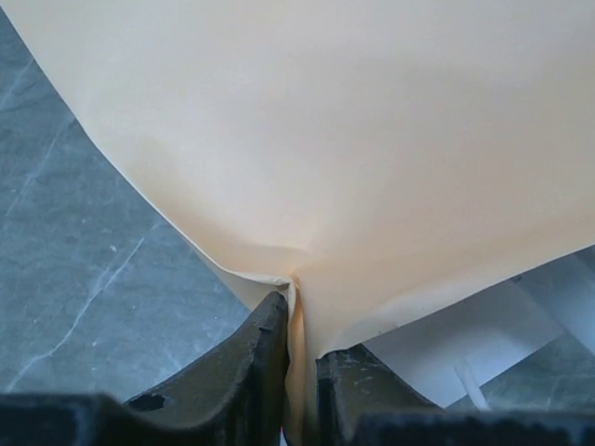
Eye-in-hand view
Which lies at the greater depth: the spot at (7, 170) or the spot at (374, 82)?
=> The spot at (7, 170)
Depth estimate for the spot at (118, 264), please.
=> 29.5 centimeters
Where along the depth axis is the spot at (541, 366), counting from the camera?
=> 27.5 centimeters
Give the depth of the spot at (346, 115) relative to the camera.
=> 20.8 centimeters
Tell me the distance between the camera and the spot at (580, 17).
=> 19.9 centimeters
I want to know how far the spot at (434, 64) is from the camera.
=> 20.5 centimeters
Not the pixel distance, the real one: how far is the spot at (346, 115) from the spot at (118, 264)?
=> 15.9 centimeters
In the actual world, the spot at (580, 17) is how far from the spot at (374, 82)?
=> 8.2 centimeters
